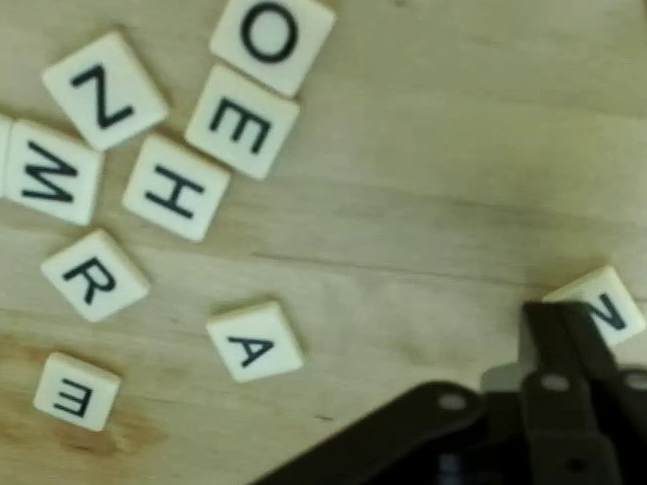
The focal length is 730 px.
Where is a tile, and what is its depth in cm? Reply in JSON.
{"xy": [276, 25], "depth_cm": 14.0}
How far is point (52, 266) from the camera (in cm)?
17.1
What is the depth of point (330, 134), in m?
0.155
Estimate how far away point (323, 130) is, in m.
0.155
